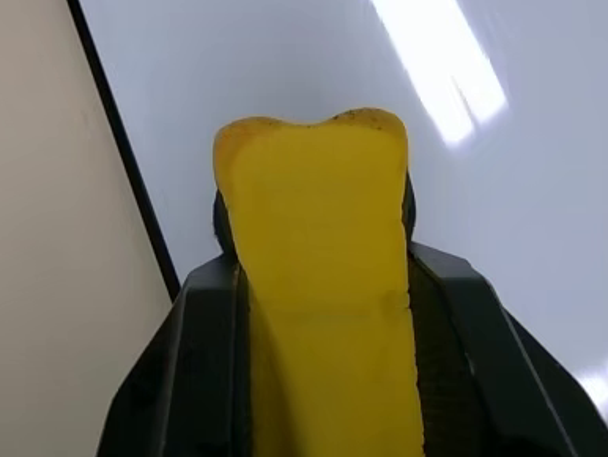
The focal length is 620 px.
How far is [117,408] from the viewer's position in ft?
0.216

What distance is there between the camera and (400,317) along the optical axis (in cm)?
8.8

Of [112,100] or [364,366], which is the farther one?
[112,100]

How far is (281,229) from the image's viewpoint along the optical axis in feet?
0.295

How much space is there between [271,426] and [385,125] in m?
0.047

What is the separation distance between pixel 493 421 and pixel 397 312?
0.085 feet

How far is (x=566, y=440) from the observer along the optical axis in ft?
0.211

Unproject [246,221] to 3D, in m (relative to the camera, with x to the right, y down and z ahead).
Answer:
(-0.008, -0.001, 0.090)

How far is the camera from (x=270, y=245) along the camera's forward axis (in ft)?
0.292

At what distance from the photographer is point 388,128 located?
0.095 meters

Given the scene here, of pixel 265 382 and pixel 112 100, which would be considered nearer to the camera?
pixel 265 382

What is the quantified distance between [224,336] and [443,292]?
2.9cm

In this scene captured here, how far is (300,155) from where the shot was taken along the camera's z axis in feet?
0.306

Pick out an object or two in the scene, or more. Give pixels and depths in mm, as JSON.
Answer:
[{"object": "eraser", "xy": [325, 309], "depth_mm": 87}]

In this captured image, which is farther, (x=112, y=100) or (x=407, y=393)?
(x=112, y=100)

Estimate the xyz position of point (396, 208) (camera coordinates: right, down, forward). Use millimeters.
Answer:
(13, -3, 92)

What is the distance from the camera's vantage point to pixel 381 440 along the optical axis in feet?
0.274
